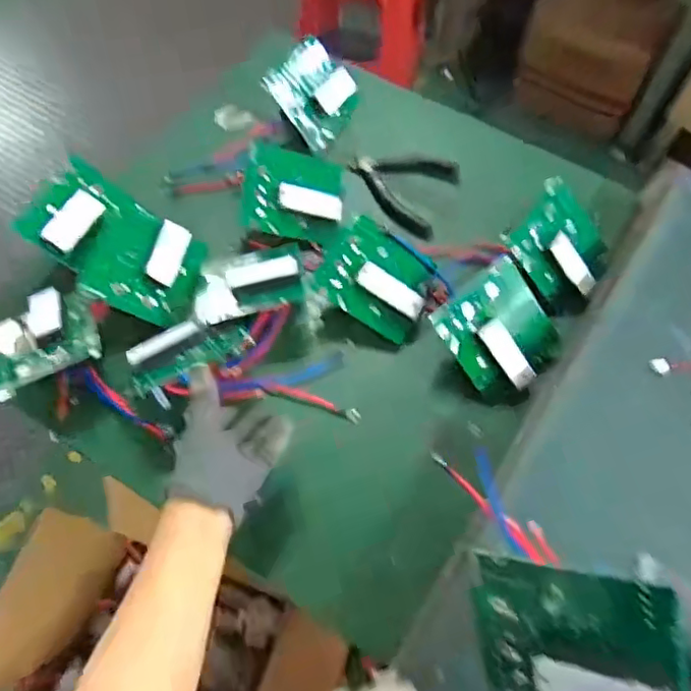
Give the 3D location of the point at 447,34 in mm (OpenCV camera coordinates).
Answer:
(309, -945, 1774)

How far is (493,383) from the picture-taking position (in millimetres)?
689

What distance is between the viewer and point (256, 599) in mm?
1098

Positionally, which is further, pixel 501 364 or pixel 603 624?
pixel 501 364

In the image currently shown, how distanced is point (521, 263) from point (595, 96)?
1315mm

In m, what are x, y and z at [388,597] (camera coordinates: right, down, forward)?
(0.045, 0.262, 0.638)

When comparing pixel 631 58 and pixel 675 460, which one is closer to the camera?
pixel 675 460

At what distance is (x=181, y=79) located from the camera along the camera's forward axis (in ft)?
7.506

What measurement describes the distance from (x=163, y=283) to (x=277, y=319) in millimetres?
145

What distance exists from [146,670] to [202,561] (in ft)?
0.255

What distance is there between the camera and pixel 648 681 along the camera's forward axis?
36.7cm

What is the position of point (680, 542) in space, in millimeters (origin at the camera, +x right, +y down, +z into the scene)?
(374, 220, 671)

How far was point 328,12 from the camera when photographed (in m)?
1.566

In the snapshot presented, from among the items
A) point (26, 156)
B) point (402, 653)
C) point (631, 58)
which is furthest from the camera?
point (26, 156)

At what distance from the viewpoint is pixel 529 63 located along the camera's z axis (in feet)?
6.153

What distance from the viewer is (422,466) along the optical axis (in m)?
0.672

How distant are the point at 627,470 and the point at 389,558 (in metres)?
0.292

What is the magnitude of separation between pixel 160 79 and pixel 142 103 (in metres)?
0.114

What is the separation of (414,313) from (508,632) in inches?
14.86

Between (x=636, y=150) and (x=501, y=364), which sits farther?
(x=636, y=150)

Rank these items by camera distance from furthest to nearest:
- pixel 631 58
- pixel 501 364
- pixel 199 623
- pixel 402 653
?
pixel 631 58 > pixel 501 364 > pixel 402 653 > pixel 199 623

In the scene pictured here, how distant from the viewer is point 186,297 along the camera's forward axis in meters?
0.757

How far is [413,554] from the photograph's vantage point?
25.36 inches
